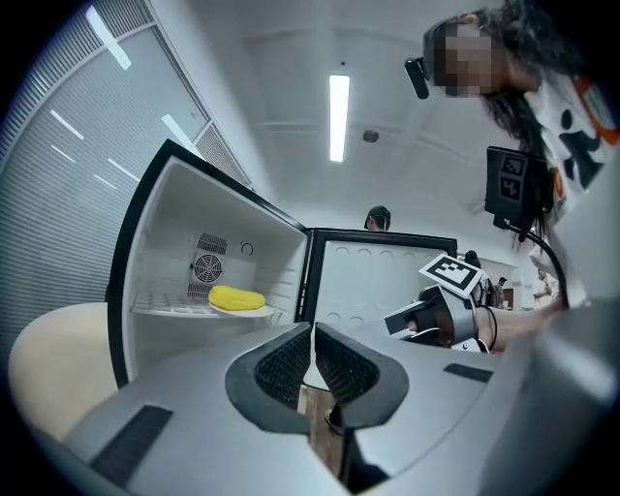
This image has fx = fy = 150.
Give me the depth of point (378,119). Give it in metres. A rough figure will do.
About 1.74 metres.
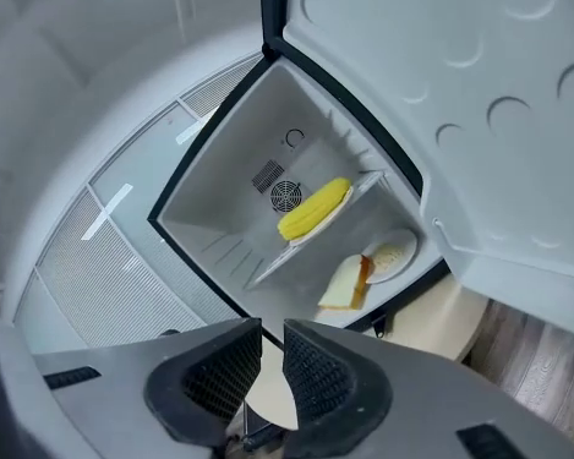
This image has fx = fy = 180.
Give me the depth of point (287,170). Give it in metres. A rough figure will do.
About 0.45 metres.
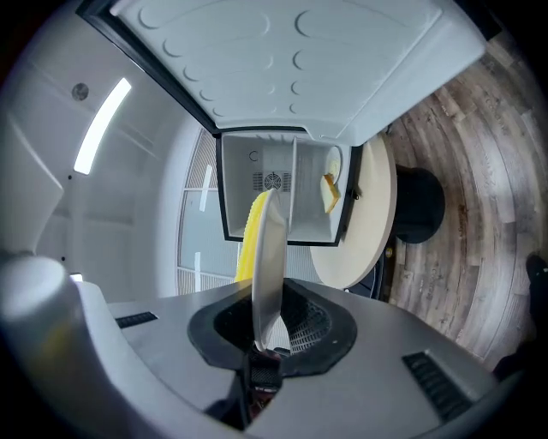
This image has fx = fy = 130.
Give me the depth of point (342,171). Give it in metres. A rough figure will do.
About 0.39 metres.
